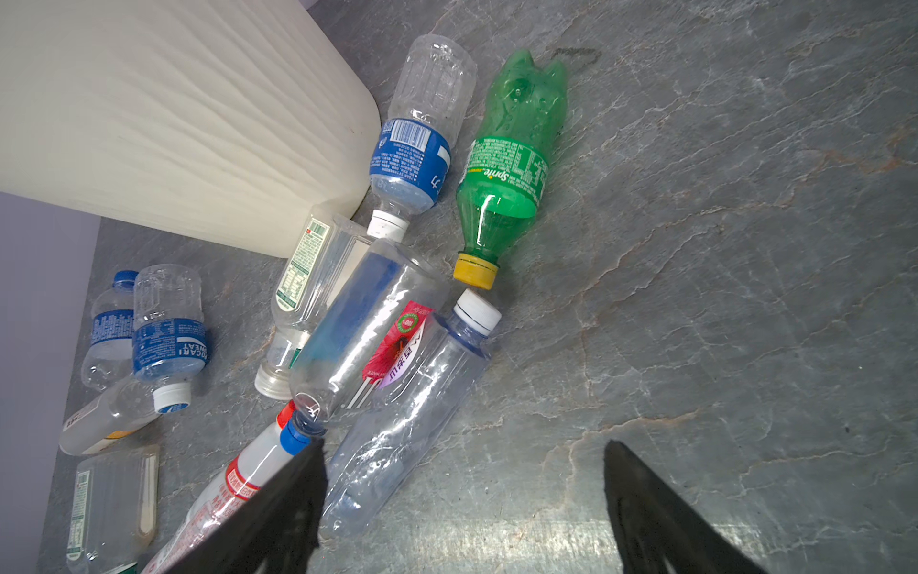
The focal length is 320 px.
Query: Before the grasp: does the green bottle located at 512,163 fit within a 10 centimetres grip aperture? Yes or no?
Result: yes
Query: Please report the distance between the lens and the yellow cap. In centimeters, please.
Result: 22.4 centimetres
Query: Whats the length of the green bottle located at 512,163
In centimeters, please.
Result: 15.1 centimetres
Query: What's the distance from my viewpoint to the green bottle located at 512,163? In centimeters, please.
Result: 21.3 centimetres
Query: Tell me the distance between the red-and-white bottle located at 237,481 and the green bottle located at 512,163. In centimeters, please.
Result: 33.0 centimetres
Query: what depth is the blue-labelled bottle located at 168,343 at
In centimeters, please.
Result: 35.4 centimetres
